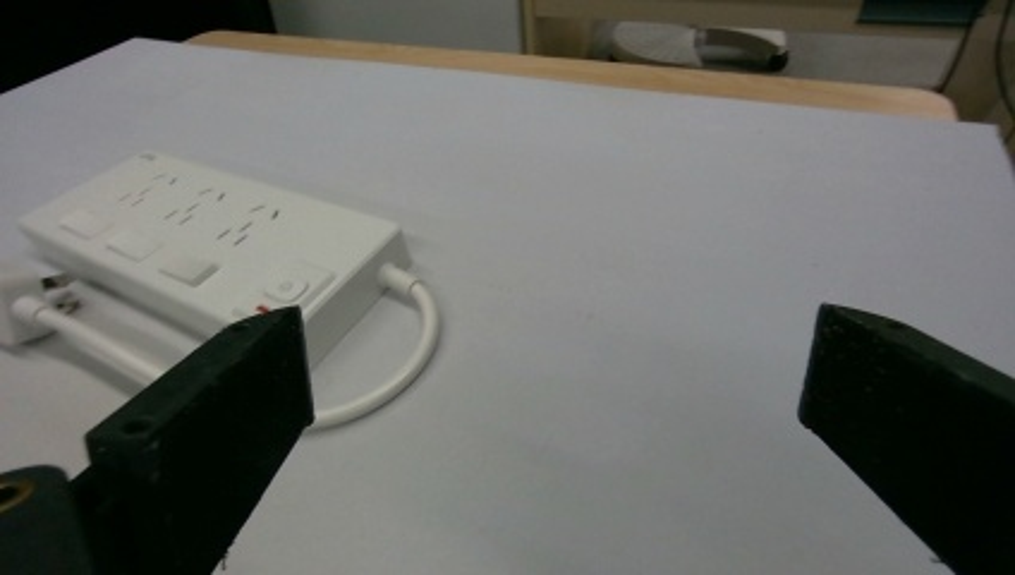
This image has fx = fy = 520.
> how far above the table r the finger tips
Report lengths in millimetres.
92
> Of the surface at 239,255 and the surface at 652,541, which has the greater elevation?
surface at 239,255
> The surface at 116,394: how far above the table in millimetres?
0
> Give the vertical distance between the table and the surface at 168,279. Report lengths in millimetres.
24
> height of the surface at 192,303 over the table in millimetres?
24
